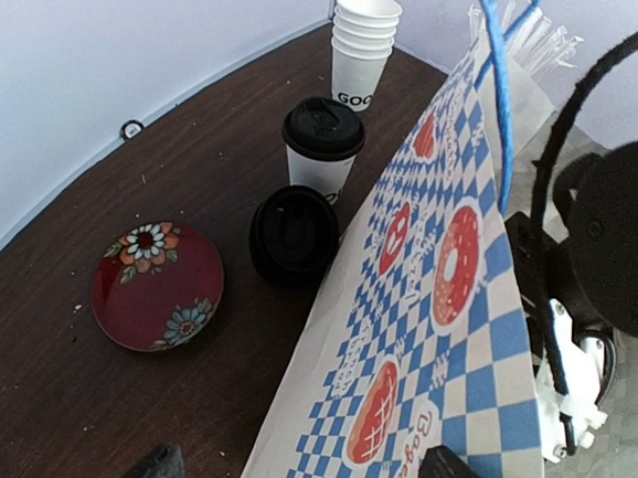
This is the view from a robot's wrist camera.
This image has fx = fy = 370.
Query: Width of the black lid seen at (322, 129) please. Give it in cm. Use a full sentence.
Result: Measured across, the black lid seen at (322, 129) comes to 8.4 cm.
